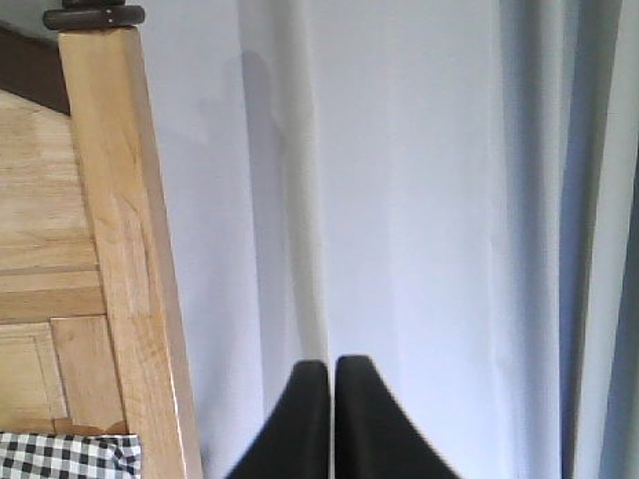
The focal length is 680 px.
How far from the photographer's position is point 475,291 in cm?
90.9

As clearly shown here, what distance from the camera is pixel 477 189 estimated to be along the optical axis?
34.06 inches

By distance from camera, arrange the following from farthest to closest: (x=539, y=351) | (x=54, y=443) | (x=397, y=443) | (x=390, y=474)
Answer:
(x=539, y=351), (x=54, y=443), (x=397, y=443), (x=390, y=474)

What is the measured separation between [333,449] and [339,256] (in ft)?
2.602

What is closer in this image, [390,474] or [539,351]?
[390,474]

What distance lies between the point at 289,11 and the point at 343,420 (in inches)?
30.04

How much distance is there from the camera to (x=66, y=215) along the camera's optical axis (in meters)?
0.684

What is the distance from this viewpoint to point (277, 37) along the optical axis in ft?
2.680

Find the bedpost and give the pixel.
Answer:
(130, 251)

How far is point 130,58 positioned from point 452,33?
0.377 meters

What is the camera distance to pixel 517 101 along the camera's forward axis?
32.64 inches

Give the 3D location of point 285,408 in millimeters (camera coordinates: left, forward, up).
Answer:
(5, 98, -24)

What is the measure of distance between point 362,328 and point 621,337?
1.256 ft

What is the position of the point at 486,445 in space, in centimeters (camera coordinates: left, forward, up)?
(-24.1, 98.4, -29.6)

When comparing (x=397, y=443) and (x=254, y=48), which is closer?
(x=397, y=443)

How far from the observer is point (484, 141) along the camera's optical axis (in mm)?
846

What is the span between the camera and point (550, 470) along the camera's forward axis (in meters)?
0.996

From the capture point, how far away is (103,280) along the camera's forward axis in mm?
696
